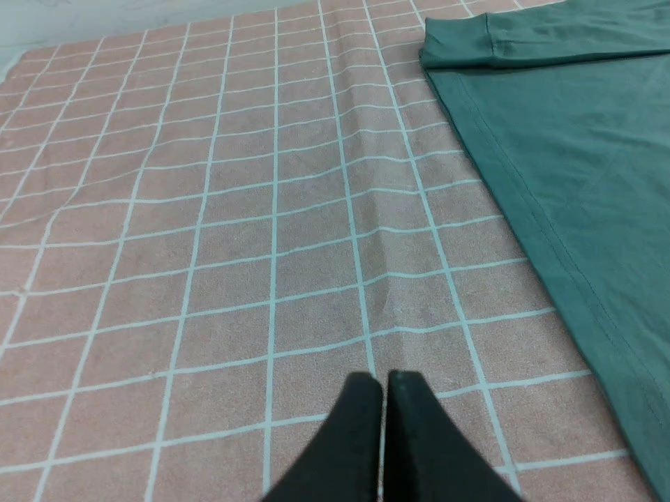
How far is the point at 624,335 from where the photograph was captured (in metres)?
0.284

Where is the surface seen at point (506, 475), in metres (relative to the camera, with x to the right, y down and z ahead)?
(0.067, 0.088, 0.241)

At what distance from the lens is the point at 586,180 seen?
0.378 meters

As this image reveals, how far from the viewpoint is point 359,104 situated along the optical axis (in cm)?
50.0

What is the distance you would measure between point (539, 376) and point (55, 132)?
455 mm

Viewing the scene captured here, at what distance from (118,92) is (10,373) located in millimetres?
340

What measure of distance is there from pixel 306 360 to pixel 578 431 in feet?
0.414

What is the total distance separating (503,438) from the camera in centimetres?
25.4

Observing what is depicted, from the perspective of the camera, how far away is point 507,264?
1.088 feet

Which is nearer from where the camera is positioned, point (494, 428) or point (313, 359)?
point (494, 428)

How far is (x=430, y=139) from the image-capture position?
0.444 meters

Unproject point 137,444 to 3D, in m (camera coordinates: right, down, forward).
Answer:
(-0.087, 0.085, 0.283)

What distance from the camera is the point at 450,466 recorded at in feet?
0.265

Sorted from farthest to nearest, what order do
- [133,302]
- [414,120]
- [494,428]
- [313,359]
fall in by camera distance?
[414,120] → [133,302] → [313,359] → [494,428]

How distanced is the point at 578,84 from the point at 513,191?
145 mm

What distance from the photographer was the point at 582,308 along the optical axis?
0.300 meters

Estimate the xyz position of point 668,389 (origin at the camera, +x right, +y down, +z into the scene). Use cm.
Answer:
(14.0, 5.8, 25.8)

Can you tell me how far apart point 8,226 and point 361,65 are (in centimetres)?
30.5

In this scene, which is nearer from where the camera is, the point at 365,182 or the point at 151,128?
the point at 365,182

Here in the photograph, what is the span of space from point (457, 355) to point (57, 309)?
22.6cm

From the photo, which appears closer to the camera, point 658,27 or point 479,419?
point 479,419

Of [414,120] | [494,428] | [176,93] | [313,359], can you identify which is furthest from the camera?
[176,93]

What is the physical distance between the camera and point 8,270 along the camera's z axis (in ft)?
1.316
